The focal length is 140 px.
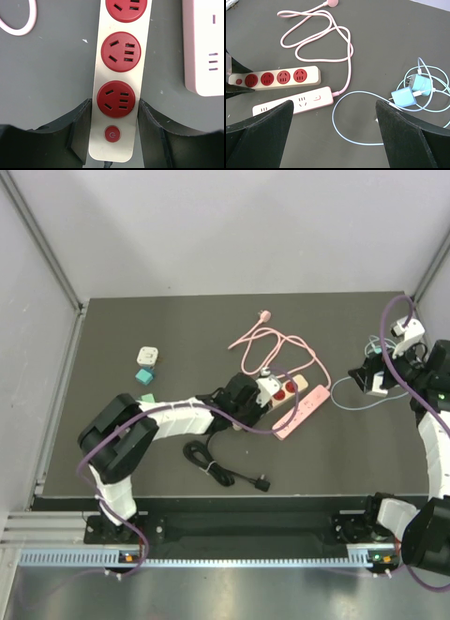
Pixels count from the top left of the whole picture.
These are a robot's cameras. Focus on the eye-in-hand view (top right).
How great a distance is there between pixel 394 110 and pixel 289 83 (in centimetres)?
30.2

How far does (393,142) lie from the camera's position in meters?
0.10

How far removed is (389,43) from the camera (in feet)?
1.31

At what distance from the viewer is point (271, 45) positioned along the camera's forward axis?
436mm

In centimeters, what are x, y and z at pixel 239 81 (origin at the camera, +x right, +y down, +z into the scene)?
(-26.6, -1.0, 36.7)

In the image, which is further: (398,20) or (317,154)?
(398,20)

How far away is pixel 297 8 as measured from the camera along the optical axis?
1.571 feet

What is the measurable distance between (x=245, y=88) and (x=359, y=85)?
29.1 centimetres

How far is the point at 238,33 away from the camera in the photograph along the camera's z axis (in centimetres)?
46.5

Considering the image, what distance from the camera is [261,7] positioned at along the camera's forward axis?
1.631ft

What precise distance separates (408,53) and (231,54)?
0.55m

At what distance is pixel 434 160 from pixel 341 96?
0.987ft

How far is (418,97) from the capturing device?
34.3cm

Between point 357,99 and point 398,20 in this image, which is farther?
point 398,20

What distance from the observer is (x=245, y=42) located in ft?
1.48

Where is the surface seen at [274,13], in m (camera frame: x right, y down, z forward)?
(-0.224, -0.255, 0.481)

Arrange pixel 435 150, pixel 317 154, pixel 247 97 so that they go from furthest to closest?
pixel 247 97
pixel 317 154
pixel 435 150
